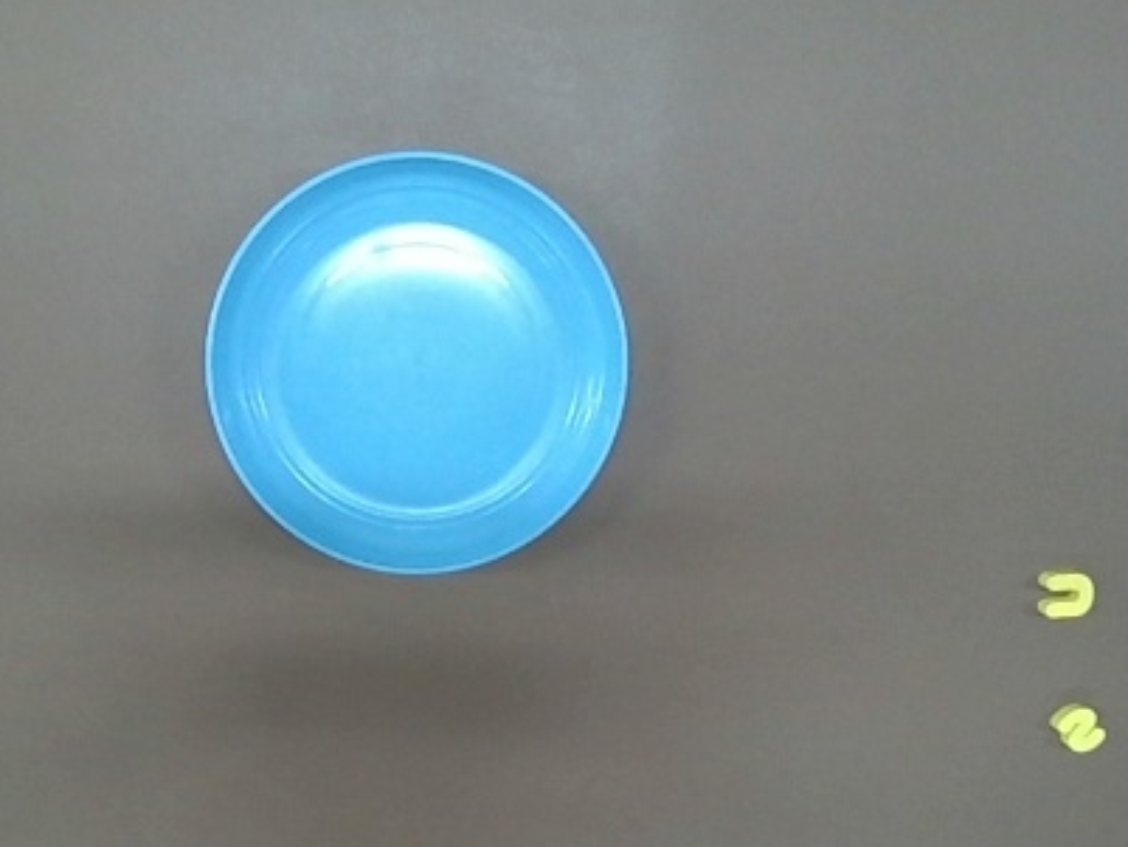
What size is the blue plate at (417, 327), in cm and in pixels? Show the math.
Real span ≈ 19.4 cm
Edges: (416, 153), (416, 572)
Span in pixels = 572 - 153 = 419 px
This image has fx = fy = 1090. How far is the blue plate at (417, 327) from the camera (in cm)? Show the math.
Distance = focal length · real span / span in pixels = 1090 · 19.4 / 419 = 50.5 cm
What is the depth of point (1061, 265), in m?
0.523
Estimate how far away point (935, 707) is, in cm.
56.5
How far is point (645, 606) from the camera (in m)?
0.553
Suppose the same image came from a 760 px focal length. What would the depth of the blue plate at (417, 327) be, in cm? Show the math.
Distance = focal length · real span / span in pixels = 760 · 19.4 / 419 = 35.2 cm
